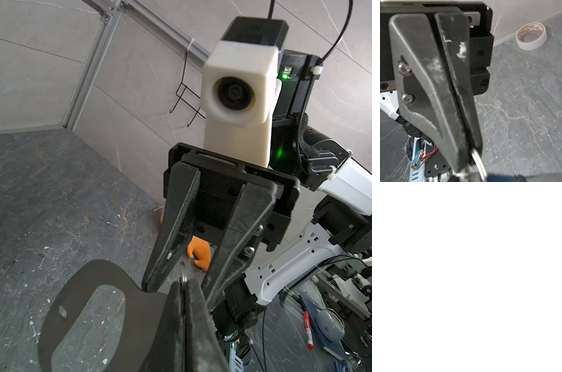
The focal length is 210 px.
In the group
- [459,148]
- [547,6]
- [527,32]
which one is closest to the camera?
[459,148]

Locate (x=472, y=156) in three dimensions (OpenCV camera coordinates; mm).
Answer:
(1, 26, 94)

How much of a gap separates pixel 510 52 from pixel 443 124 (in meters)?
0.558

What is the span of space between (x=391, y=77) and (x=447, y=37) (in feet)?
0.189

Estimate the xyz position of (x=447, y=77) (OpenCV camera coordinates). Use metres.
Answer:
(-0.011, -0.007, 0.101)

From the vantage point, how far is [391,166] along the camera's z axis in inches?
22.94

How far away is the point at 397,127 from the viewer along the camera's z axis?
657 millimetres

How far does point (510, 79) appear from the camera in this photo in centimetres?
56.0

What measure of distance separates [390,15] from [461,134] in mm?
75

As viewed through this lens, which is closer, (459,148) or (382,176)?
(459,148)

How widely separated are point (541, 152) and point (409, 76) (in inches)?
14.44

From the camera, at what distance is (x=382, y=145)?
64.4cm

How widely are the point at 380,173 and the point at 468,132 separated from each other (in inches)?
22.55

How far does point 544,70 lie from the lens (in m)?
0.524

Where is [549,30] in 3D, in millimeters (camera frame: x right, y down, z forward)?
(241, -175, 595)

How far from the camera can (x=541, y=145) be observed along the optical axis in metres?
0.427

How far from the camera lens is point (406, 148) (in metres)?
0.592

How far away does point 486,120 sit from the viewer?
52.4cm

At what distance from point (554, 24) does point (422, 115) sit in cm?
59.1

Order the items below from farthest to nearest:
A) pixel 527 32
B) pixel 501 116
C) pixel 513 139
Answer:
1. pixel 527 32
2. pixel 501 116
3. pixel 513 139

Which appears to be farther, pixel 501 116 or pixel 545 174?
pixel 501 116

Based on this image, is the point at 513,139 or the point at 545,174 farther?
the point at 513,139

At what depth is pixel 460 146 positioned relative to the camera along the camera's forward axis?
89 mm
